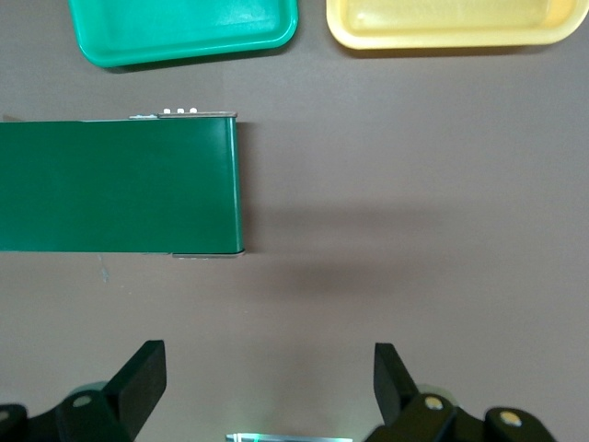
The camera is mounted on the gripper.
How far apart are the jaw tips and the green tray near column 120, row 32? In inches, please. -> Roughly 17.0 inches.
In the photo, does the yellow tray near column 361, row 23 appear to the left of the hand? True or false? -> False.
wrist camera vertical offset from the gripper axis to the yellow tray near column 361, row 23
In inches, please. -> 10.0 inches up.
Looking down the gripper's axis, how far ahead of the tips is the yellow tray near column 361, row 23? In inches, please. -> Roughly 10.4 inches.
